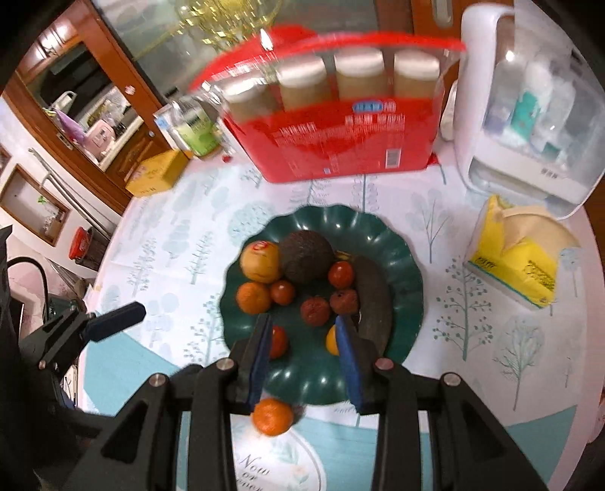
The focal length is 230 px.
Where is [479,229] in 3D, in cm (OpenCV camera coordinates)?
(22.1, -3.8, 22.7)

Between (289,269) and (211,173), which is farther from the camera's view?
(211,173)

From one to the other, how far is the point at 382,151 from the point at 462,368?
0.30 meters

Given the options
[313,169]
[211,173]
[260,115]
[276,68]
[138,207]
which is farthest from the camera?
[138,207]

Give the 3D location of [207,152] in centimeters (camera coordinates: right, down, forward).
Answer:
(-21.9, -24.4, 45.4)

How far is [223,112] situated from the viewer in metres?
0.24

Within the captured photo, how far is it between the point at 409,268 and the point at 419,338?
0.269 ft

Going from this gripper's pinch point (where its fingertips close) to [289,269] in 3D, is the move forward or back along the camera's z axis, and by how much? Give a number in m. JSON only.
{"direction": "forward", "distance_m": 0.115}

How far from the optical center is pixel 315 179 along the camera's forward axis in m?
0.35

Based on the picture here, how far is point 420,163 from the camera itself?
0.30m

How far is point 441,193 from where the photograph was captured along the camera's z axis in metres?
0.29

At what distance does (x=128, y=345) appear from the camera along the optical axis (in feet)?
1.06

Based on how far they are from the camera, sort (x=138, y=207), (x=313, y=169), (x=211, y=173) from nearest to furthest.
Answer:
(x=313, y=169) < (x=211, y=173) < (x=138, y=207)

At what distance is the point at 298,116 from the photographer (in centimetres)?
23.1

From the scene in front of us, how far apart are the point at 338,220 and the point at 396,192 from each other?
10.6 centimetres

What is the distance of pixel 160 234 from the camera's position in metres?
0.41

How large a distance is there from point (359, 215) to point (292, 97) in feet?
0.55

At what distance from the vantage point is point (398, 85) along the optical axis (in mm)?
189

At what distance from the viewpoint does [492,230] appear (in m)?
0.20

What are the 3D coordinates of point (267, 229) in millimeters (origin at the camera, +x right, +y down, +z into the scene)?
(-48, -41, 310)

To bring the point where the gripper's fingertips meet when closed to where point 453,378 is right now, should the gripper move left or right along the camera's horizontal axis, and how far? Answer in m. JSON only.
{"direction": "right", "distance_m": 0.054}

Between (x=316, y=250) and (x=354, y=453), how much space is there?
23.9 cm

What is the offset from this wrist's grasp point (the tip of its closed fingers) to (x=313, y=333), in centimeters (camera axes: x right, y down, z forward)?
(1.1, 4.8, 12.7)

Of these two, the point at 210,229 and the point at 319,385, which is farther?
the point at 210,229

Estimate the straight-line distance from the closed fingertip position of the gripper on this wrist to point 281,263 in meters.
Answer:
0.13

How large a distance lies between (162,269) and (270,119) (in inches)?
12.47
